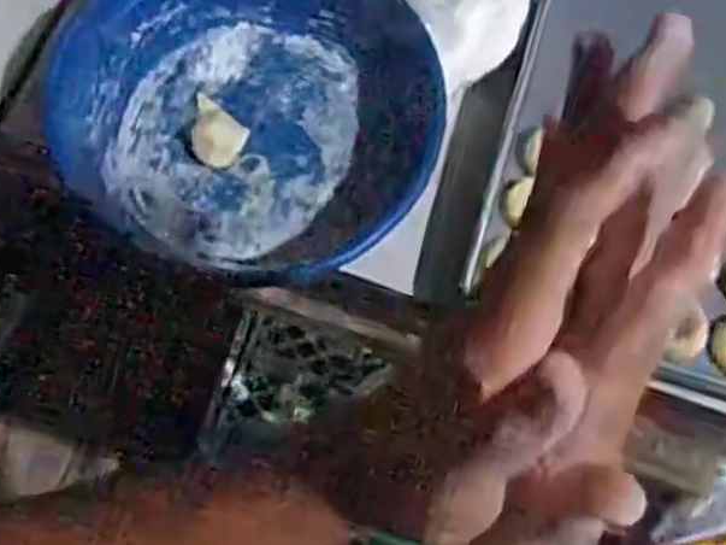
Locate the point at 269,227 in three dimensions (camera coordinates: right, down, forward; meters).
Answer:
(-0.069, -0.033, 0.640)

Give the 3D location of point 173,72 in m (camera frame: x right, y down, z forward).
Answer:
(-0.142, -0.149, 0.660)

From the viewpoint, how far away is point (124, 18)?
629mm

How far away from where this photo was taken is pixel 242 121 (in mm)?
655

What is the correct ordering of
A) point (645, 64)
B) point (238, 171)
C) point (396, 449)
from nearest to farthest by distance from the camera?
point (645, 64) → point (396, 449) → point (238, 171)

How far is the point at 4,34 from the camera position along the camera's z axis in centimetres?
69.4

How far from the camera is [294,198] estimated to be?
2.117ft

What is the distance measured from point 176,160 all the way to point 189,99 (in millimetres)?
57

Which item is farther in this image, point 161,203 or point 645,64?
point 161,203

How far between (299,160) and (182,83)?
10.8cm

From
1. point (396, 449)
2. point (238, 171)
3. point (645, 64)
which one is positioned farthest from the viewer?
point (238, 171)

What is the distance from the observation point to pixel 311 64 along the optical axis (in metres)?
0.675

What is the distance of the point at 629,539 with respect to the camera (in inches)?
28.08

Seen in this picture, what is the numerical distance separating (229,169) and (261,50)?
103mm

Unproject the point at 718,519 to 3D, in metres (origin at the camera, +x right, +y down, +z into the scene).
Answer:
(0.312, 0.216, 0.759)

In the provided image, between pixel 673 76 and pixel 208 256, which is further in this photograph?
pixel 208 256

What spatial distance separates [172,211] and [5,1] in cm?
22.2

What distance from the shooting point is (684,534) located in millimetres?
737

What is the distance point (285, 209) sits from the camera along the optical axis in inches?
25.36

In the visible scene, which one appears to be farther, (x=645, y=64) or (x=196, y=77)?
(x=196, y=77)

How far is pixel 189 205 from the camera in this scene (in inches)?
25.05

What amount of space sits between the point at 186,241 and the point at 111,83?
12.4 centimetres

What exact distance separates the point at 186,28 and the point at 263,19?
2.32 inches
